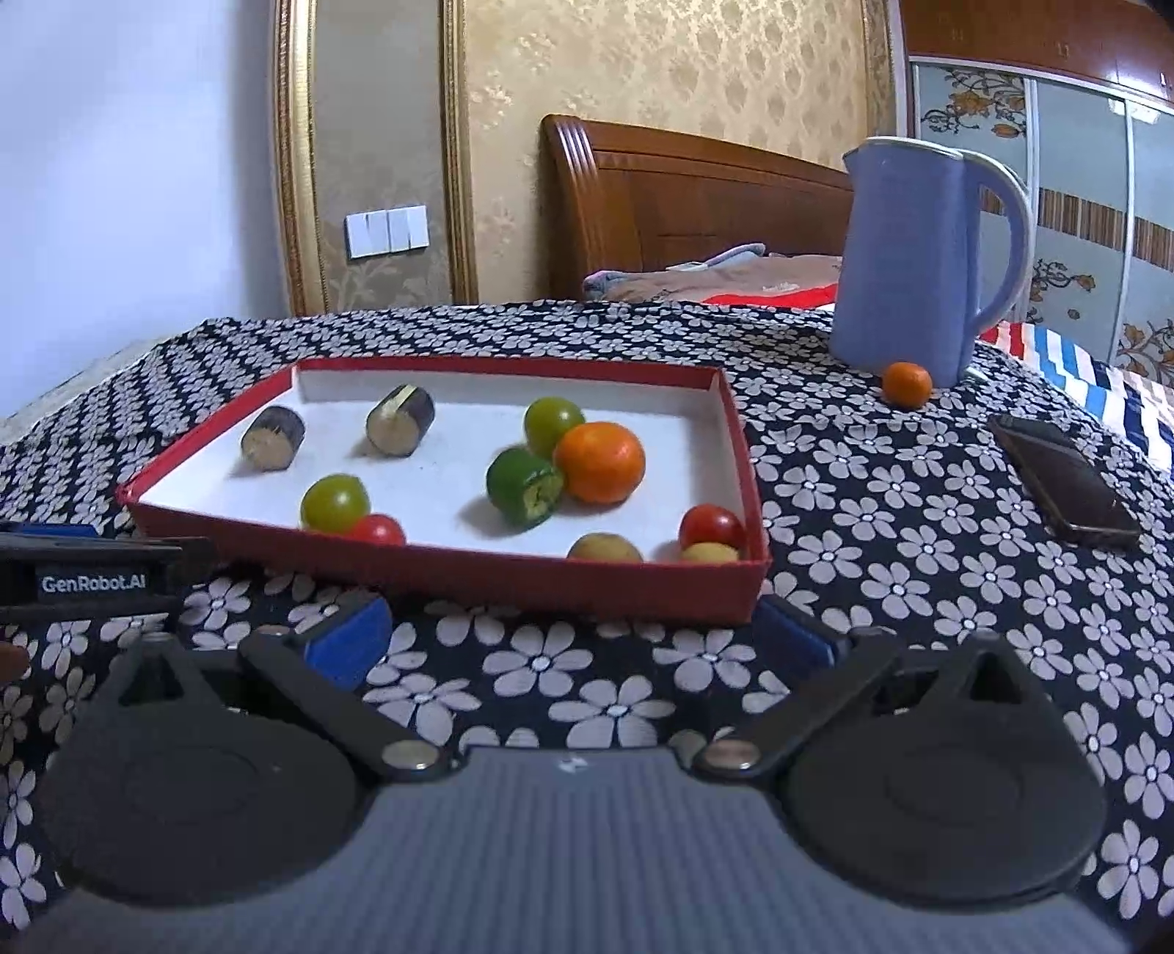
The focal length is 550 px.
Operator: Is the small orange at pixel (596,455) skinnier than 3.2 inches?
[A] No
[B] Yes
Robot: B
Operator: Judging by the photo, is the green fruit at pixel (336,501) more to the left or more to the right than the small orange at pixel (596,455)?
[A] right
[B] left
Robot: B
Operator: Express, in the camera's frame, the shift needed to bring the green fruit at pixel (336,501) to the location of the red-rimmed white tray at pixel (462,555): left/right, up/down, forward/back.
[A] left: 2.6 inches; down: 0.6 inches; back: 1.6 inches
[B] right: 2.6 inches; down: 0.6 inches; back: 1.6 inches
Robot: B
